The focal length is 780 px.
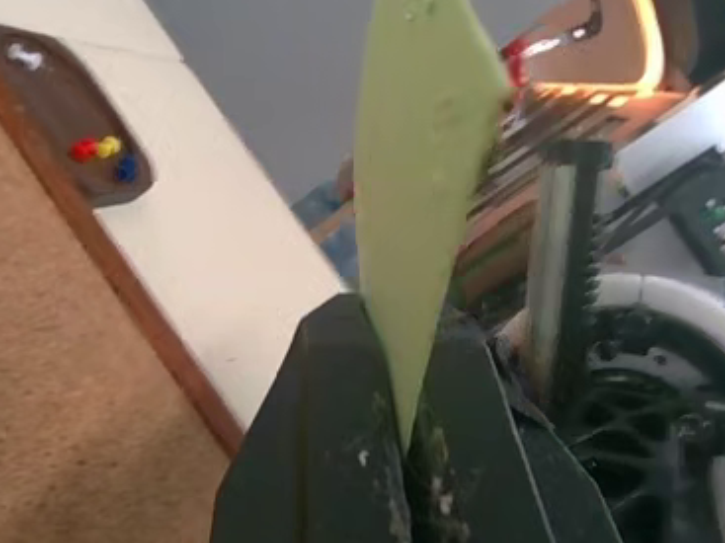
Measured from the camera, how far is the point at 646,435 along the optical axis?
0.128 meters

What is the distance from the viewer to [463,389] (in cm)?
6.9

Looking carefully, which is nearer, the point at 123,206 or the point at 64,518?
the point at 64,518

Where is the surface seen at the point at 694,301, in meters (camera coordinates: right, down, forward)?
(0.068, 0.006, 0.166)

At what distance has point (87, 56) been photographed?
0.427m

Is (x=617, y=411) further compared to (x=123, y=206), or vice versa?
(x=123, y=206)

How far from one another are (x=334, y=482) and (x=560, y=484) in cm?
1.8

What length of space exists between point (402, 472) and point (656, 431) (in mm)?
78

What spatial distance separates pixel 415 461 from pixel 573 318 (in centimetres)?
8.2

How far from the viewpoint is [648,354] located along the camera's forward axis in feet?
0.526

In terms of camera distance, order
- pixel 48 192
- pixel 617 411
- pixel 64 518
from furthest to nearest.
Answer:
pixel 48 192, pixel 64 518, pixel 617 411

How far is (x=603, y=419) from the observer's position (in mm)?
134

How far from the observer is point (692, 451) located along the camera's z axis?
126mm

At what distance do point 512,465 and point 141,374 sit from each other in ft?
0.716

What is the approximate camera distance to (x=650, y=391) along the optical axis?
0.467 ft

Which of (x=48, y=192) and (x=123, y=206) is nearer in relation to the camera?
(x=48, y=192)

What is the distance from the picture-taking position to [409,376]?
6.9 cm

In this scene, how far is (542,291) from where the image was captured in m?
0.141

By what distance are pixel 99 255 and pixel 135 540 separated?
0.109m

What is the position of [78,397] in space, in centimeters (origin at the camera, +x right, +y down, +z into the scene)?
(-8.4, 3.7, 22.5)

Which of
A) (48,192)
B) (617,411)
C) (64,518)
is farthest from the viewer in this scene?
(48,192)

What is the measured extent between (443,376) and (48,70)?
327 millimetres

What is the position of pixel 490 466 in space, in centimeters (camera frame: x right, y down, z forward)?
(1.0, 1.6, 6.3)
